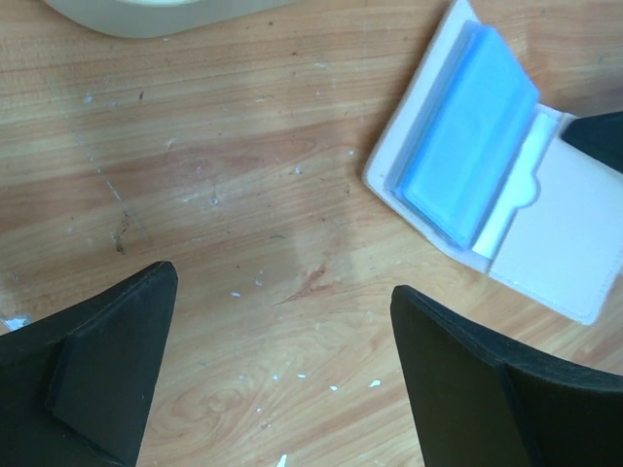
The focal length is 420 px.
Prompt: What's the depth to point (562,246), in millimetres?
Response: 234 millimetres

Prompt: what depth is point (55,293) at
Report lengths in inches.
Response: 5.5 inches

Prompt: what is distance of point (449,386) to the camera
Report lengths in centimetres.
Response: 10.2 centimetres

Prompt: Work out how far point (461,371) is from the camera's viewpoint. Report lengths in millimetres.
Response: 95 millimetres

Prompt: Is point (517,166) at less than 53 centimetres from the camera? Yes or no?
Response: Yes

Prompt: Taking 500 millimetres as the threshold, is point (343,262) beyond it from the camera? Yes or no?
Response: No

